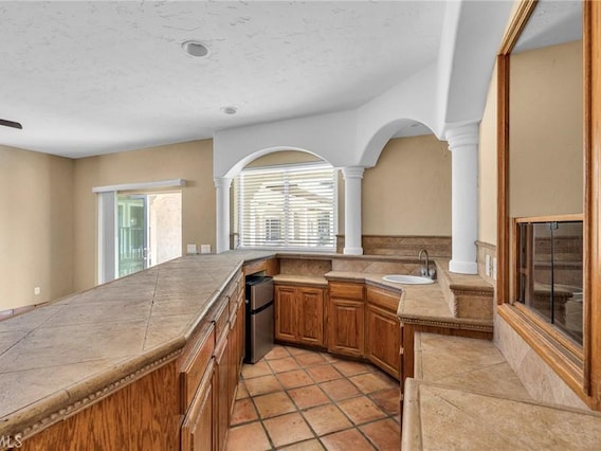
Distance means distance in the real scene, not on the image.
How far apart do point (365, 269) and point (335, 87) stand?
1.91 metres

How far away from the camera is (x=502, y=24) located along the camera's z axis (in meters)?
1.48

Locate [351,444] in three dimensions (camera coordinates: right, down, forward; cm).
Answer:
(32, 136, 191)

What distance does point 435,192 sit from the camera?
3.46m

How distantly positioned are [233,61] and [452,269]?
7.65ft

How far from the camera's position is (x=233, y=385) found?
2.16 metres

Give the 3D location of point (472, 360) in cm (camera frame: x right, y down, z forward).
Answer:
(83, 66, 151)

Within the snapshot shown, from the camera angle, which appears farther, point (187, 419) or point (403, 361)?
point (403, 361)

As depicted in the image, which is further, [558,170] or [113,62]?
[113,62]

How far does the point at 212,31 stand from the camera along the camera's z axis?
6.50 ft

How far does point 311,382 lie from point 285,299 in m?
0.96

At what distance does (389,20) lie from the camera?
6.35 ft

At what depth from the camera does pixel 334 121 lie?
346 centimetres

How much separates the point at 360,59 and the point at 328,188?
70.4 inches

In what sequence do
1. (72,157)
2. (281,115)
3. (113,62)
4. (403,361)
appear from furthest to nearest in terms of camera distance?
1. (72,157)
2. (281,115)
3. (113,62)
4. (403,361)

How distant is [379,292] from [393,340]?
415 mm

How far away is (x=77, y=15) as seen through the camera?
179cm

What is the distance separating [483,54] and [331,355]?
278 centimetres

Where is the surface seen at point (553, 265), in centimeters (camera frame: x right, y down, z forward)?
(94, 15, 117)

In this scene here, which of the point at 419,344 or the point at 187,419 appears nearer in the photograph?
the point at 187,419

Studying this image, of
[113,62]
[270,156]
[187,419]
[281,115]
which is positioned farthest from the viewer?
[270,156]

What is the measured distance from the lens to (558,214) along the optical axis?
110cm

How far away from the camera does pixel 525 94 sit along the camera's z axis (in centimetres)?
137
